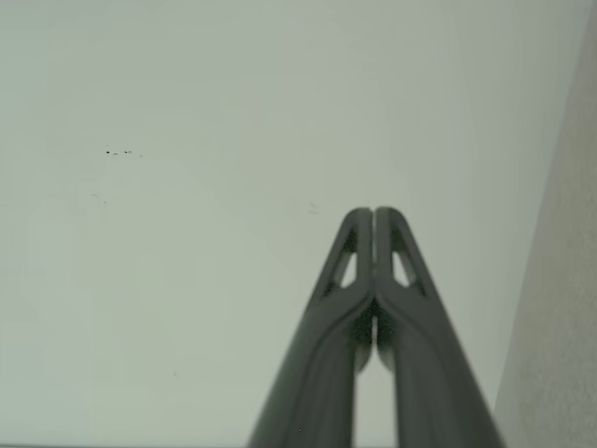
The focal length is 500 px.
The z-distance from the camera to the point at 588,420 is 30.3 centimetres.
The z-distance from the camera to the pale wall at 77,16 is 58.8 centimetres.
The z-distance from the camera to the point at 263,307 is 83.8 centimetres.
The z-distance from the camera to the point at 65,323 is 90.4 centimetres.
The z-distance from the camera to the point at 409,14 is 52.1 centimetres.
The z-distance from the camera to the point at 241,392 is 97.4 centimetres.
